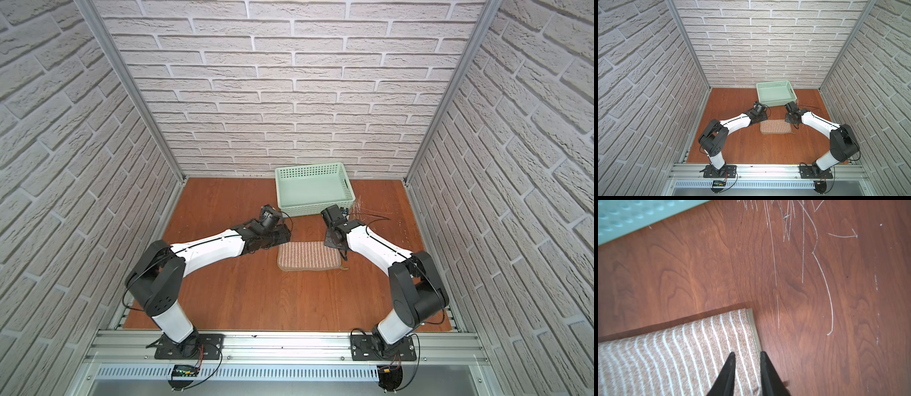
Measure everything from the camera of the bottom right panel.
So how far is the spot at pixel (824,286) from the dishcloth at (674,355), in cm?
24.0 cm
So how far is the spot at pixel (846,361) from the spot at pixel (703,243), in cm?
27.0 cm
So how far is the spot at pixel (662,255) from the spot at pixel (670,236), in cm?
2.9 cm
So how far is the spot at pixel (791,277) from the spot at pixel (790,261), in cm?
2.2 cm
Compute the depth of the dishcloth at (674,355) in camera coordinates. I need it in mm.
159 mm
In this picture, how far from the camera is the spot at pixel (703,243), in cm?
16.8 cm
